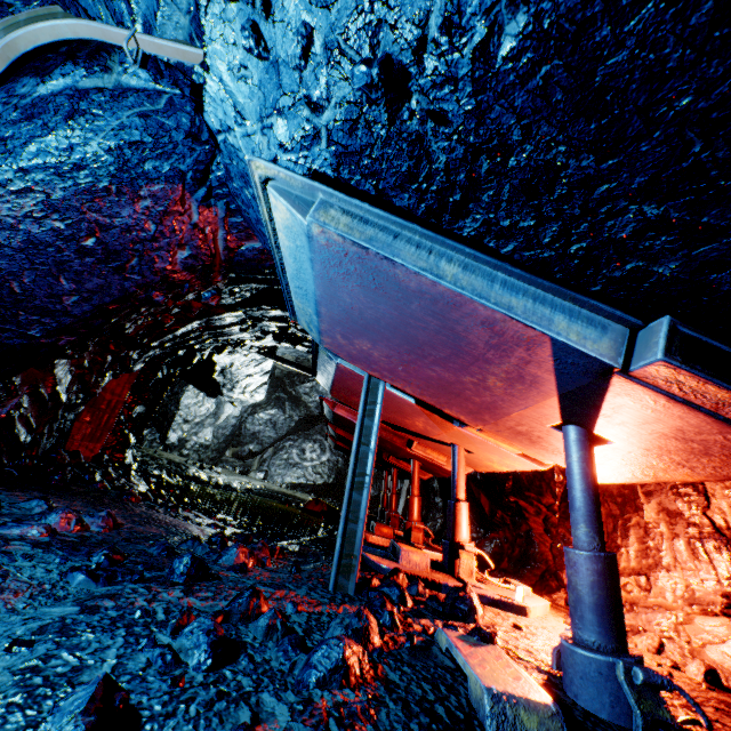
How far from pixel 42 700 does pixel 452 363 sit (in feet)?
7.23

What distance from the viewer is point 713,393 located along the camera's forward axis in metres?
1.46

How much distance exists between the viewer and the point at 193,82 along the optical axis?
3.00 metres

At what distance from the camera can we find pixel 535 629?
10.3 ft

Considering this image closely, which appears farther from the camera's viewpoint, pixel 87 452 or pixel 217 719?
pixel 87 452

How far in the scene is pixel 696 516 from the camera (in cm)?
361

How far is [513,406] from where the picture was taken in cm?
238

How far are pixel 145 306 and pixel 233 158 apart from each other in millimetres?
2702

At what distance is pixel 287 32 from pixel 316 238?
2.56 feet

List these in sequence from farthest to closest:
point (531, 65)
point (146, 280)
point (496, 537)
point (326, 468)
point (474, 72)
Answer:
point (326, 468) → point (496, 537) → point (146, 280) → point (474, 72) → point (531, 65)

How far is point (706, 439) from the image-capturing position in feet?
5.73

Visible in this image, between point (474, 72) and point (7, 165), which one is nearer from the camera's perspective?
point (474, 72)

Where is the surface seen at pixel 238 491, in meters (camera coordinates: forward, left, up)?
(12.29, 4.28, -4.24)

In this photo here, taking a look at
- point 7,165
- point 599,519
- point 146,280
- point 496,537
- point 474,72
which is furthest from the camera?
point 496,537

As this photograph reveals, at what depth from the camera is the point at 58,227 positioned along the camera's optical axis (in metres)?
3.16

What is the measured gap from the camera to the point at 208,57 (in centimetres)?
186

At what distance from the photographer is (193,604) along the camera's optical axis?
2.03m

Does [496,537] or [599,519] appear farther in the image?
[496,537]

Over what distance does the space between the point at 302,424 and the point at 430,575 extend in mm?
15526

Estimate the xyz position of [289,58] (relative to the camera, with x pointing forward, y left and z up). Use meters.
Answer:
(1.47, 0.31, 1.23)

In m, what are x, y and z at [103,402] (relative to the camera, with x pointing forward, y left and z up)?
(6.72, 4.82, -0.68)

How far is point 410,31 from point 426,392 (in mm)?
2215

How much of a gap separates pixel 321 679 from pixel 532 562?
20.6 feet
